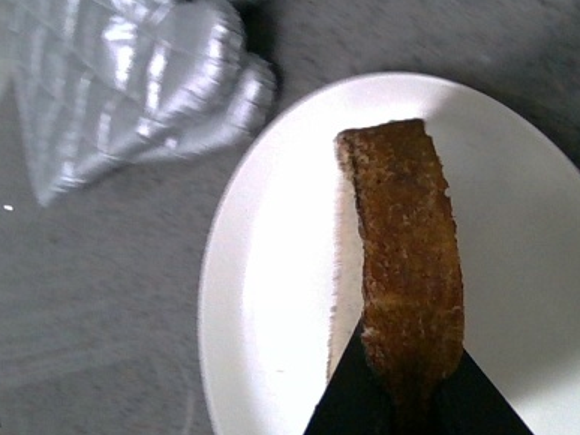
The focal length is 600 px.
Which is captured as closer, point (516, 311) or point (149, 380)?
point (516, 311)

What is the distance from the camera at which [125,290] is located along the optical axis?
37.6cm

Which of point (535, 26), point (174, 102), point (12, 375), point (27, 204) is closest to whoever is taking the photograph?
point (535, 26)

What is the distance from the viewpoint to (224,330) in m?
0.281

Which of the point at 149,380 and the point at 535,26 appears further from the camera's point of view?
the point at 149,380

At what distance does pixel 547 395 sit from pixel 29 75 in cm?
34.7

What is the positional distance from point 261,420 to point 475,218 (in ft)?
0.454

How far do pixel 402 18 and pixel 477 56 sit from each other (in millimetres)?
36

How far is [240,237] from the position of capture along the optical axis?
0.897 ft

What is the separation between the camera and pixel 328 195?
23.8 centimetres

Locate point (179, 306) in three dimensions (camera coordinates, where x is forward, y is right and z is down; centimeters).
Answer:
(33.3, -6.0, 4.8)

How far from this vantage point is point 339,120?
224mm

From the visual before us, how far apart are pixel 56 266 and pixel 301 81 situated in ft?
0.938

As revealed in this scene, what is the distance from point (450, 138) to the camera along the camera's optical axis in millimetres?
191

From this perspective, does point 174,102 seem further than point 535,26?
Yes

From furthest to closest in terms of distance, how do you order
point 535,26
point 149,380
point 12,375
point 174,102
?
point 12,375
point 149,380
point 174,102
point 535,26

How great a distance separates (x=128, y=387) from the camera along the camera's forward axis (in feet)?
1.246

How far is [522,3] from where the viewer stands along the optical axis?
17.6 cm

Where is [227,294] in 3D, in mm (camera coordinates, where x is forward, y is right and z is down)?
(280, -29, 35)

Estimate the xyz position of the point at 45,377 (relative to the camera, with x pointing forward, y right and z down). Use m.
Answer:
(0.479, -0.188, 0.123)

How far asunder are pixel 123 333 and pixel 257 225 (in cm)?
15.8

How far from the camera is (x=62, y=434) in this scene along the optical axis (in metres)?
0.461
